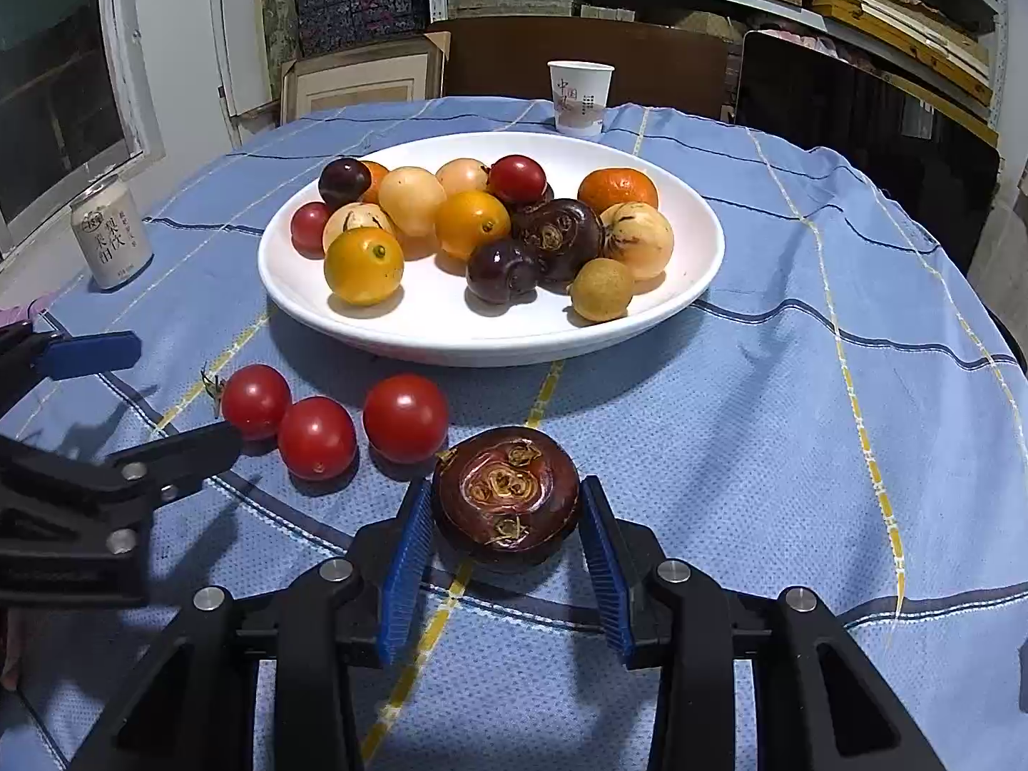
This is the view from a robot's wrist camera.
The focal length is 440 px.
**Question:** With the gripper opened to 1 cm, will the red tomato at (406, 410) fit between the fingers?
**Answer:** No

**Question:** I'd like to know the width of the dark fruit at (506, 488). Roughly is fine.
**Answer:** 4 cm

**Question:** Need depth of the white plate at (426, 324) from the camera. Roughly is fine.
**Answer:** 20 cm

